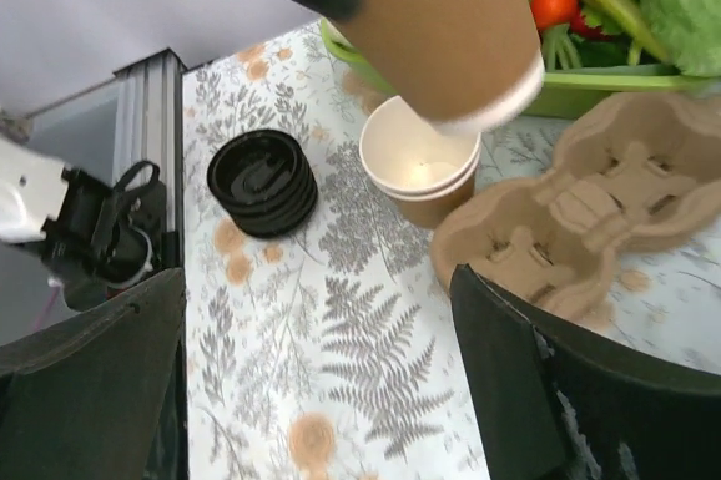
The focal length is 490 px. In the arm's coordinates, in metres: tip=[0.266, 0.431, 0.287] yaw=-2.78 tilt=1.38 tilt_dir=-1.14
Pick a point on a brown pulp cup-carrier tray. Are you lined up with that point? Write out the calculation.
Brown pulp cup-carrier tray: pixel (630, 183)
Going straight down, the gripper lands at: (443, 402)
Error right in the image ≈ 0.161 m
Error up in the image ≈ 0.142 m
Image right, in the arm's axes = (cos(yaw), sin(yaw)) = (cos(-2.78), sin(-2.78)) = (-0.935, -0.354)
Image up, in the arm's axes = (-sin(yaw), cos(yaw)) = (0.354, -0.935)
Move = error right · image right + error up · image up = 0.161 · (-0.935, -0.354) + 0.142 · (0.354, -0.935) = (-0.100, -0.190) m
New position = tip + move = (0.266, 0.431) + (-0.100, -0.190) = (0.166, 0.241) m
Distance to move = √((-0.100)² + (-0.190)²) = 0.215 m
Lined up (within 0.02 m)? 0.215 ≥ 0.02, so no
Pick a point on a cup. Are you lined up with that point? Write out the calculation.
Cup: pixel (442, 25)
Going straight down, the gripper lands at: (443, 402)
Error right in the image ≈ 0.048 m
Error up in the image ≈ 0.096 m
Image right, in the arm's axes = (cos(yaw), sin(yaw)) = (cos(-2.78), sin(-2.78)) = (-0.935, -0.354)
Image up, in the arm's axes = (-sin(yaw), cos(yaw)) = (0.354, -0.935)
Move = error right · image right + error up · image up = 0.048 · (-0.935, -0.354) + 0.096 · (0.354, -0.935) = (-0.011, -0.107) m
New position = tip + move = (0.266, 0.431) + (-0.011, -0.107) = (0.255, 0.324) m
Distance to move = √((-0.011)² + (-0.107)²) = 0.108 m
Lined up (within 0.02 m)? 0.108 ≥ 0.02, so no
